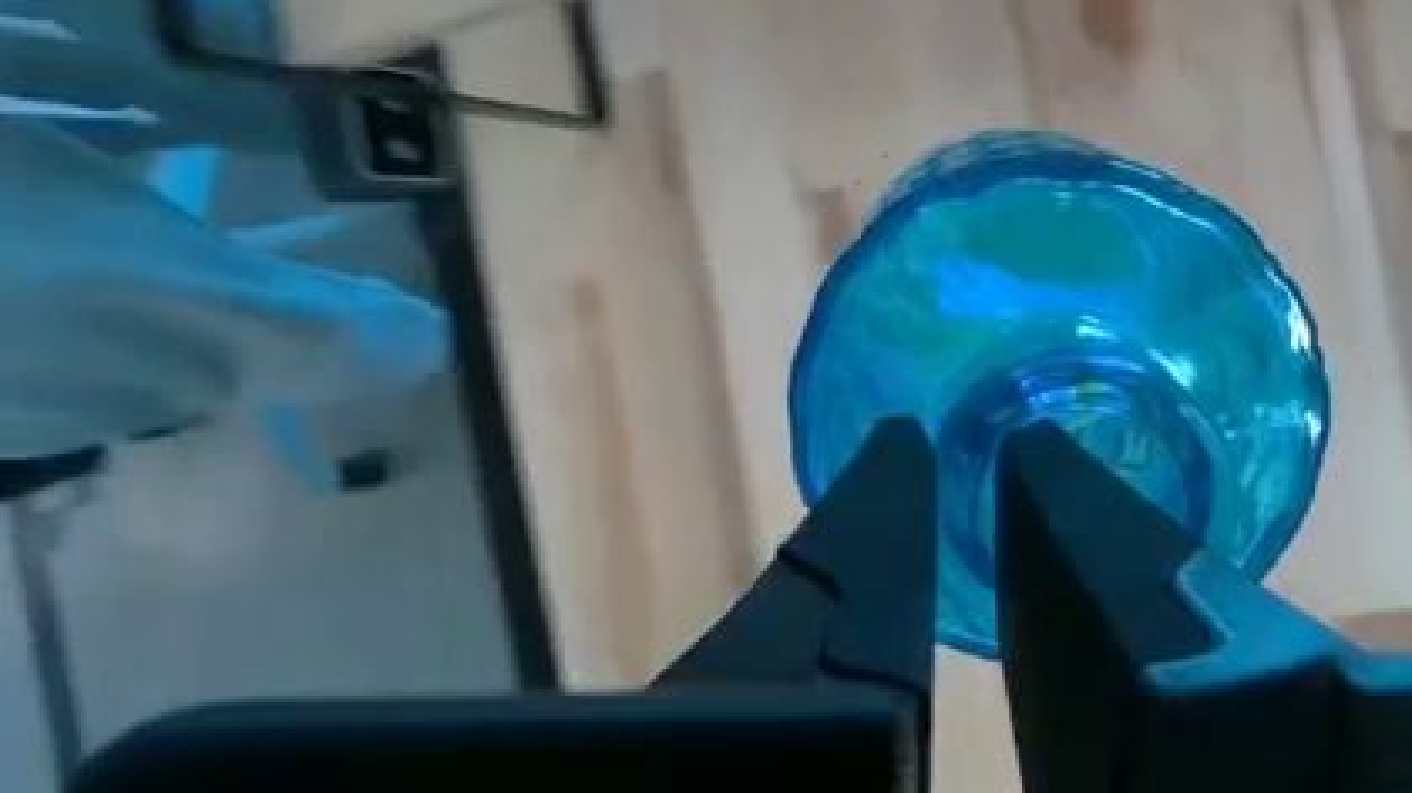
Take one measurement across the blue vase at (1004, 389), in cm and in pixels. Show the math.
Physical size: about 5.6 cm
Endpoints: (795, 453), (1303, 300)
Size in pixels = sqrt((1303 - 795)^2 + (453 - 300)^2) = 531 px
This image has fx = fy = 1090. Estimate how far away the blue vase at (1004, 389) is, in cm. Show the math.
Distance = focal length * physical size / size in pixels = 1090 * 5.6 / 531 = 11.5 cm
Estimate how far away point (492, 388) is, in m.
0.43
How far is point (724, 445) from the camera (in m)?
0.40
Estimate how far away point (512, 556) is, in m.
0.43
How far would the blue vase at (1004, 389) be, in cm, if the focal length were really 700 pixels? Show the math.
Distance = focal length * physical size / size in pixels = 700 * 5.6 / 531 = 7.4 cm
